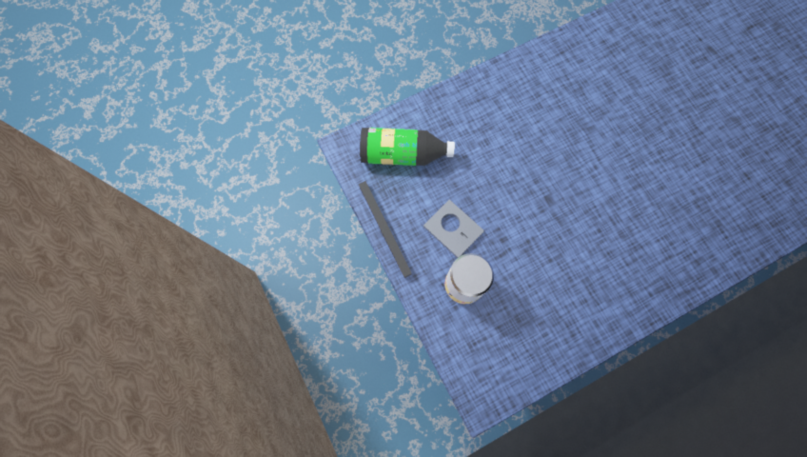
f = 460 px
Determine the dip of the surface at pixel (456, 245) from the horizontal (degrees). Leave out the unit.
0
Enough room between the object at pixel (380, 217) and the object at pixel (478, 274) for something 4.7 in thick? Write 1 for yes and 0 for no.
0
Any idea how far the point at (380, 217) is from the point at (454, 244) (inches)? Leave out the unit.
6.0
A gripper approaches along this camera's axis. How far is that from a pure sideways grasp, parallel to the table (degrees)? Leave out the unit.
74
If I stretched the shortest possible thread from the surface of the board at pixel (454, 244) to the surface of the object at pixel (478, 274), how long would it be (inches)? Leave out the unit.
0.6
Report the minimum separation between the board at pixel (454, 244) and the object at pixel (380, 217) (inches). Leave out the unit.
2.5
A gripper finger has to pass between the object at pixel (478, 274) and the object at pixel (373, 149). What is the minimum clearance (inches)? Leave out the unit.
8.1
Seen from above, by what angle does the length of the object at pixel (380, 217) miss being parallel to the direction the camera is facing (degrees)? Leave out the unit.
26
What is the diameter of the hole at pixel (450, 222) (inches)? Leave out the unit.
1.5
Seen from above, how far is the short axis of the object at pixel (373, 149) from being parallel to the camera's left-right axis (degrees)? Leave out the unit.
87
